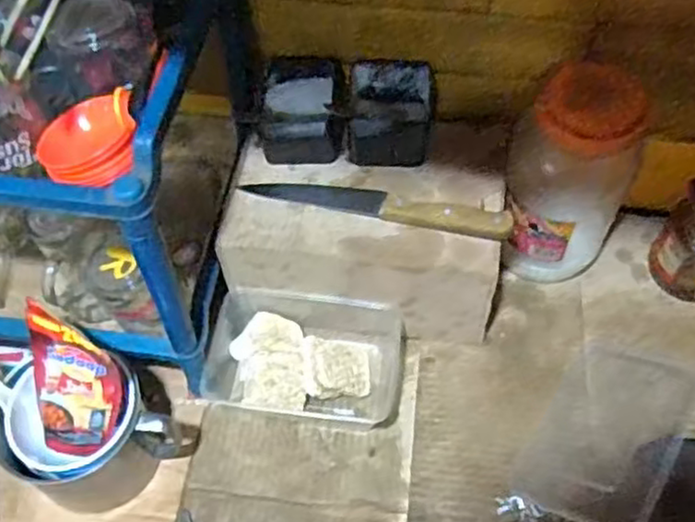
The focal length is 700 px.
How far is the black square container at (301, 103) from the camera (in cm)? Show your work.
Opposite edges: (301, 56), (301, 164)
True span ≈ 10.5 cm
Apparent span = 164 − 56 = 108 px
Distance from the camera = focal length × true span ÷ apparent span = 700 × 10.5 ÷ 108 = 68.1 cm
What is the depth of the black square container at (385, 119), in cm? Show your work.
Opposite edges: (390, 59), (390, 166)
True span ≈ 10.3 cm
Apparent span = 166 − 59 = 107 px
Distance from the camera = focal length × true span ÷ apparent span = 700 × 10.3 ÷ 107 = 67.4 cm
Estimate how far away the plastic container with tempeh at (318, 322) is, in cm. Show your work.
Opposite edges: (210, 340), (403, 368)
True span ≈ 18.9 cm
Apparent span = √((403 − 210)² + (368 − 340)²) = 195 px
Distance from the camera = focal length × true span ÷ apparent span = 700 × 18.9 ÷ 195 = 67.8 cm
